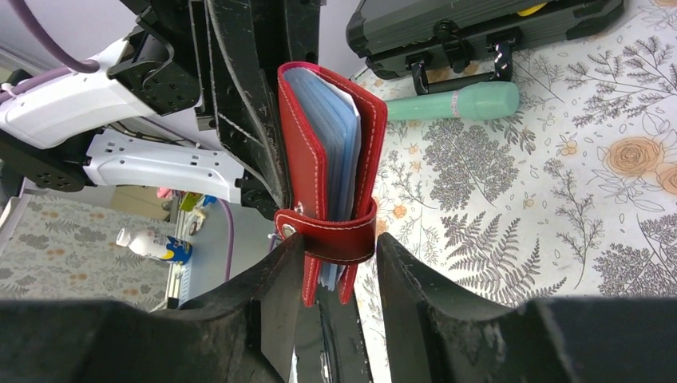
- Can you tell how much farther the camera is from point x=524, y=286 than from point x=335, y=253?
A. 14.1 inches
B. 27.9 inches
C. 7.2 inches
- C
- Checking: how far is point x=168, y=134 from my camera right now?
A. 28.7 inches
B. 17.7 inches
- A
- Q: distance between point x=67, y=353 and point x=335, y=253?
A. 4.6 inches
B. 8.8 inches
- A
- What is the Euclidean distance between point x=524, y=286 and point x=168, y=134?
A. 46.9 inches
B. 27.9 inches
C. 78.6 inches
- B
